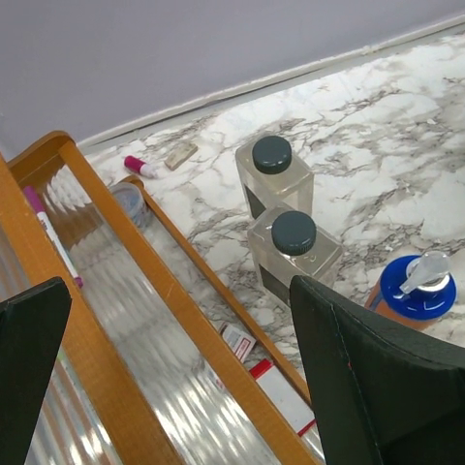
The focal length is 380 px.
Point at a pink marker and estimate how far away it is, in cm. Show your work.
Pixel: (134, 164)
Opposite edges: (125, 159), (158, 176)
Span in pixels = √((158 - 125)² + (176 - 159)²) = 37 px
Real span ≈ 6.0 cm
Depth = focal length × real span / span in pixels = 380 × 6.0 / 37 = 61.6 cm
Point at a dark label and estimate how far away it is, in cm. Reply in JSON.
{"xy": [272, 283], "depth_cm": 39.1}
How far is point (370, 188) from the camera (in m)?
0.499
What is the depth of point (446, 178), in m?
0.480
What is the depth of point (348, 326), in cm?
9.6
